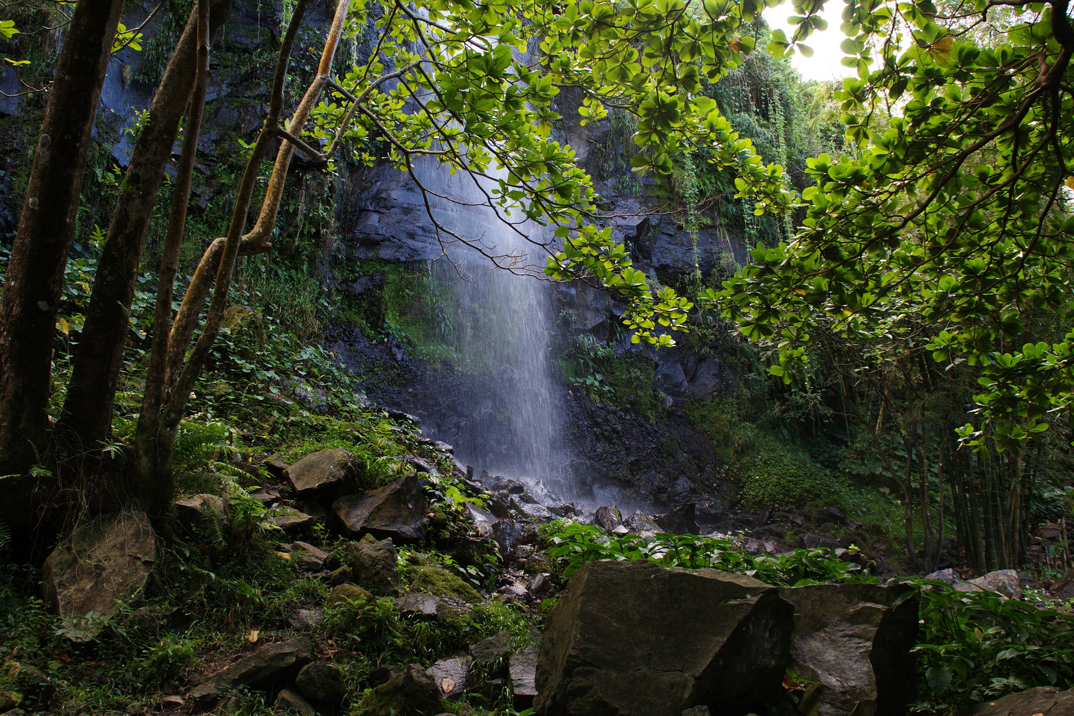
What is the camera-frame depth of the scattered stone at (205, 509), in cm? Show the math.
Opposite edges: (178, 509), (228, 507)
Physical span parallel to the image plane ≈ 27.6 cm
Span in pixels = √((228 - 178)² + (509 - 507)²) = 50 px
Focal length ≈ 520 px
Distance = focal length · physical span / span in pixels = 520 · 27.6 / 50 = 287.0 cm
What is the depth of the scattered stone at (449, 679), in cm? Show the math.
Opposite edges: (425, 672), (470, 672)
Physical span parallel to the image plane ≈ 22.8 cm
Span in pixels = 470 - 425 = 45 px
Distance = focal length · physical span / span in pixels = 520 · 22.8 / 45 = 263.5 cm
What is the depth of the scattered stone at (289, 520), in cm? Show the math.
Opposite edges: (268, 509), (309, 529)
Physical span parallel to the image plane ≈ 30.7 cm
Span in pixels = √((309 - 268)² + (529 - 509)²) = 46 px
Distance = focal length · physical span / span in pixels = 520 · 30.7 / 46 = 347.0 cm
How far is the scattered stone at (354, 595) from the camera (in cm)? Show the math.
Opposite edges: (328, 601), (374, 597)
Physical span parallel to the image plane ≈ 25.6 cm
Span in pixels = √((374 - 328)² + (601 - 597)²) = 46 px
Distance = focal length · physical span / span in pixels = 520 · 25.6 / 46 = 289.4 cm
